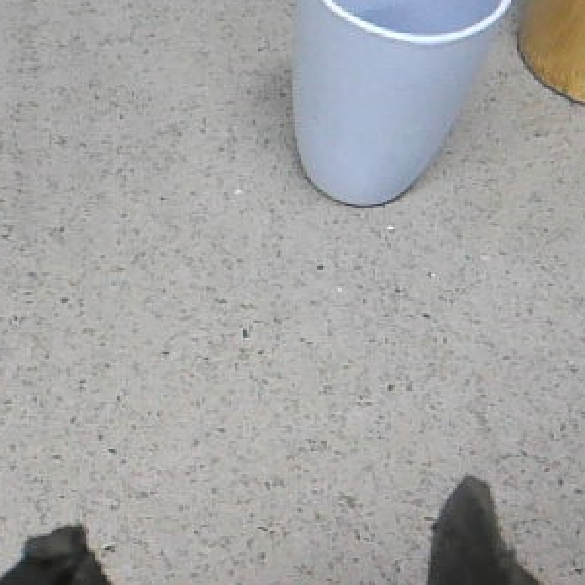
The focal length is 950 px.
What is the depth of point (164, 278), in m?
0.396
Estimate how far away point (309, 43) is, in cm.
35.0
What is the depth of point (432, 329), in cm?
39.7
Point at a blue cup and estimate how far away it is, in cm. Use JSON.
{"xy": [412, 47], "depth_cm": 32.5}
